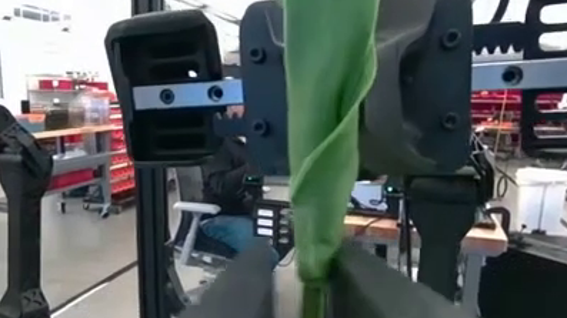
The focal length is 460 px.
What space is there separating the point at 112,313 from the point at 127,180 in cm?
220.0

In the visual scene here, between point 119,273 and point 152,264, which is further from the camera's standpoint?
point 119,273

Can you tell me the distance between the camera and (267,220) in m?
2.10

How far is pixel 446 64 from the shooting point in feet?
0.50

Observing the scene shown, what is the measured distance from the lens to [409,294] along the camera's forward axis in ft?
0.25

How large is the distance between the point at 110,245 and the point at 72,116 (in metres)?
1.23

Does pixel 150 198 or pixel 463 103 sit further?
pixel 150 198

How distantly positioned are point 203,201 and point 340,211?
7.640 ft

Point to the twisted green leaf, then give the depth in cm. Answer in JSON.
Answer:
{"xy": [329, 86], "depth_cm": 8.7}

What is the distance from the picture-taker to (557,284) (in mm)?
2340

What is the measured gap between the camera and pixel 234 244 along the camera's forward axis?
240.8 cm

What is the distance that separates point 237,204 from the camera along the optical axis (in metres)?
2.29

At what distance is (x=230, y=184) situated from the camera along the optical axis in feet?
7.39

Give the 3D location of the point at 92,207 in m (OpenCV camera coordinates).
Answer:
(-1.974, 0.499, 4.597)

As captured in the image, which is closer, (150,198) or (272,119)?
(272,119)

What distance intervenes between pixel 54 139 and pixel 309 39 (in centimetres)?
432.8

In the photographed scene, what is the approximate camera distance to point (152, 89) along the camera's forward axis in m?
0.18

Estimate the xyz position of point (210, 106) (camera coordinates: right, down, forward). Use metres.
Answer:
(-0.029, -0.021, 0.182)
